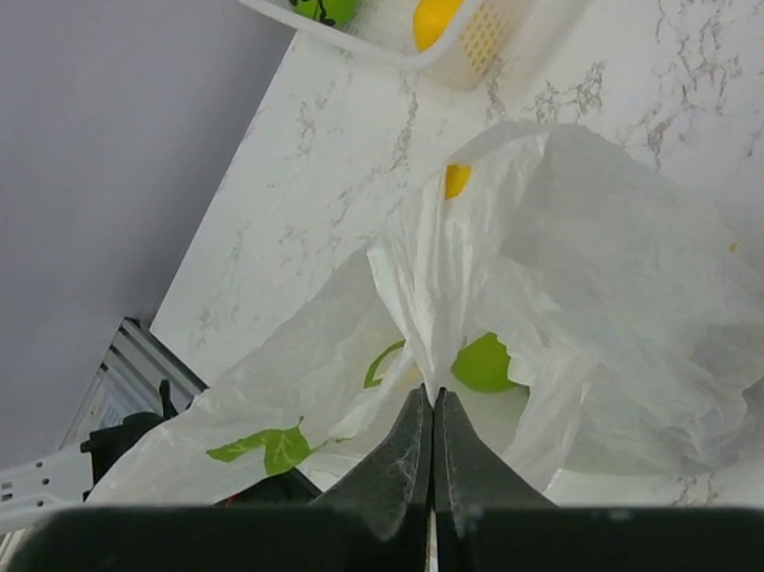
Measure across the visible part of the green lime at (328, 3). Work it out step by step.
True span ≈ 7.4 cm
Edges: (291, 3), (357, 3)
Apparent span = 357 - 291 = 66 px
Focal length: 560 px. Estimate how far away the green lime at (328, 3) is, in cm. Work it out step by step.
Distance = focal length × true span / apparent span = 560 × 7.4 / 66 = 62.8 cm
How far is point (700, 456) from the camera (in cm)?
36.9
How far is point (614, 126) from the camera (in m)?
0.484
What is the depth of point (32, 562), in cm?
3.2
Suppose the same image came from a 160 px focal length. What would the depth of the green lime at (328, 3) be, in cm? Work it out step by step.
Distance = focal length × true span / apparent span = 160 × 7.4 / 66 = 17.9 cm
